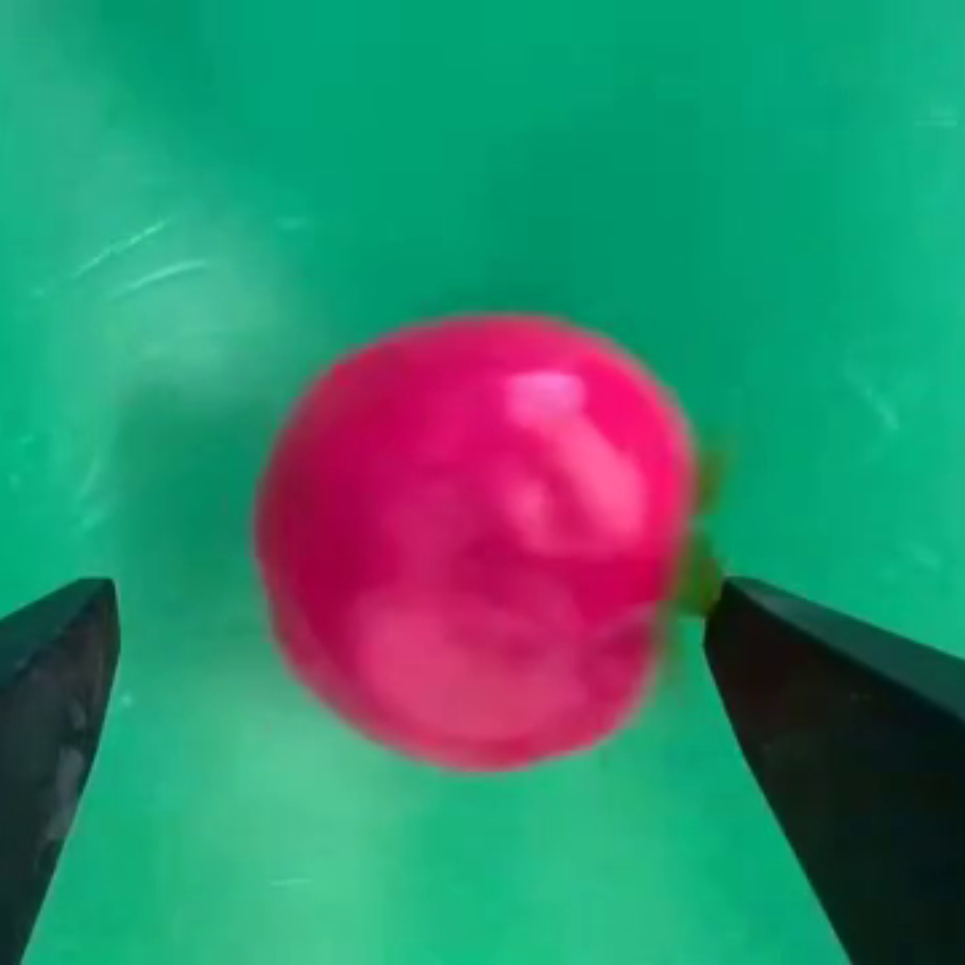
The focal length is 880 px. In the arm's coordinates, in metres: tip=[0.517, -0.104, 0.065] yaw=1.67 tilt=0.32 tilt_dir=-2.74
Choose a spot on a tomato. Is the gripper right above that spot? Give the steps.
Tomato: at (478, 537)
Spot straight below the gripper: (441, 619)
Error right in the picture ≈ 0.005 m
Error up in the picture ≈ 0.012 m
Picture right, in the arm's axes = (cos(yaw), sin(yaw)) = (cos(1.67), sin(1.67)) = (-0.099, 0.995)
Picture up, in the arm's axes = (-sin(yaw), cos(yaw)) = (-0.995, -0.099)
Move = error right × picture right + error up × picture up = 0.005 × (-0.099, 0.995) + 0.012 × (-0.995, -0.099) = (-0.012, 0.004) m
New position = tip + move = (0.517, -0.104) + (-0.012, 0.004) = (0.505, -0.100) m
Distance to move = √((-0.012)² + 0.004²) = 0.013 m
Lined up (within 0.02 m)? 0.013 < 0.02, so yes
